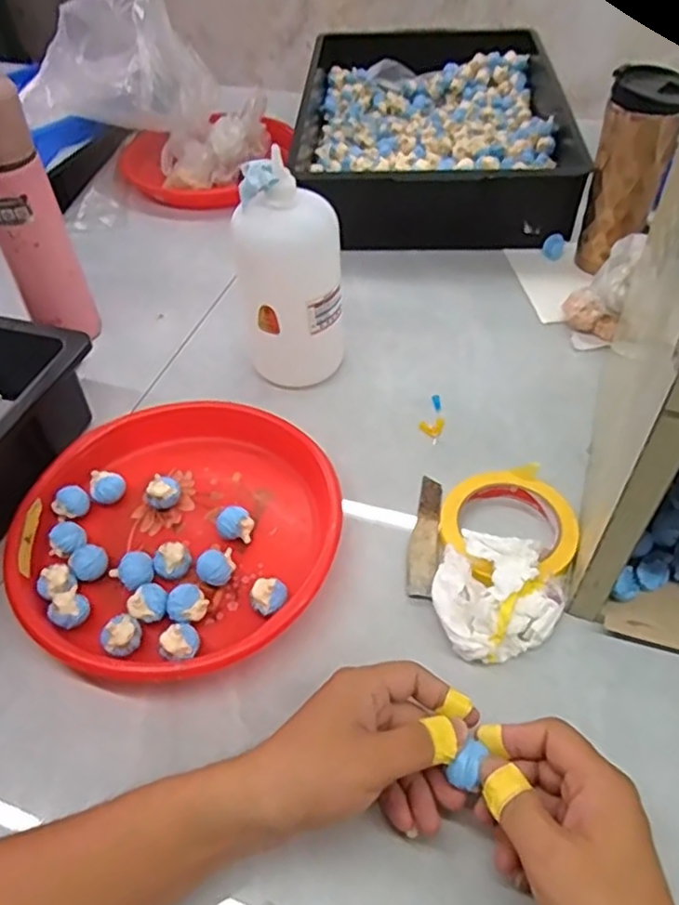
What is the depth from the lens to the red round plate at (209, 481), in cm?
53.1
